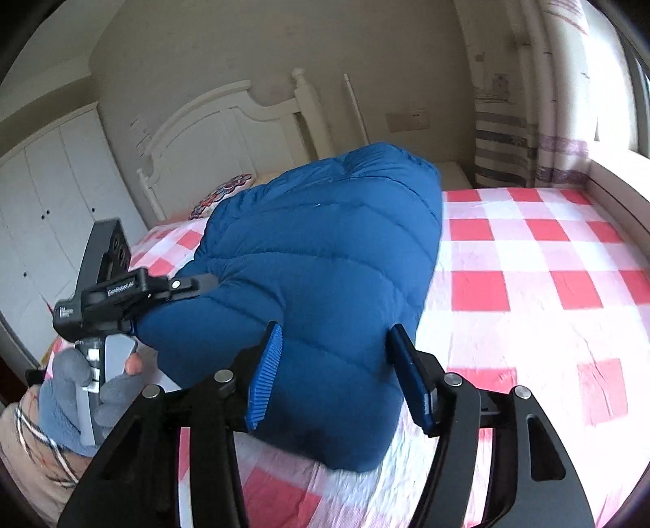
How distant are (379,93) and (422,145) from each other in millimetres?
292

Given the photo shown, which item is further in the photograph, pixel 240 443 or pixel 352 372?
pixel 240 443

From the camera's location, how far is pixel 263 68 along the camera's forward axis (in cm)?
88.6

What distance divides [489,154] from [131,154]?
2.301m

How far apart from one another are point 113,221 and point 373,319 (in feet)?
0.851

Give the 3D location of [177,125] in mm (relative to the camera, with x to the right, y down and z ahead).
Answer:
(-926, -882, 1162)

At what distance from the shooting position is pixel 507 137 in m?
0.529

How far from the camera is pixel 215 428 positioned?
0.180 ft

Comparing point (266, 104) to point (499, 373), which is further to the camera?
point (266, 104)

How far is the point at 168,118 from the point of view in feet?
3.779

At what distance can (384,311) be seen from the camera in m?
0.131

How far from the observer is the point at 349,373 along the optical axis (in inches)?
4.40

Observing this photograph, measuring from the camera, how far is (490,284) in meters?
0.211

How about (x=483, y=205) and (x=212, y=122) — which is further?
(x=212, y=122)

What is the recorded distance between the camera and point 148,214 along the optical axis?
69.01 inches

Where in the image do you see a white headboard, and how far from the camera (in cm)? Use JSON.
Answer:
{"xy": [228, 122], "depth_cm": 109.9}

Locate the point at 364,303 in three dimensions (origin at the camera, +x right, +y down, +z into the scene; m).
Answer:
(0.019, 0.019, 0.130)

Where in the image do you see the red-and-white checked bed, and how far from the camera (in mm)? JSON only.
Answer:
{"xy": [527, 260], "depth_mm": 213}

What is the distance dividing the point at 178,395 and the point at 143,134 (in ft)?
6.634

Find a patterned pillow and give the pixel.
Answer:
(224, 193)
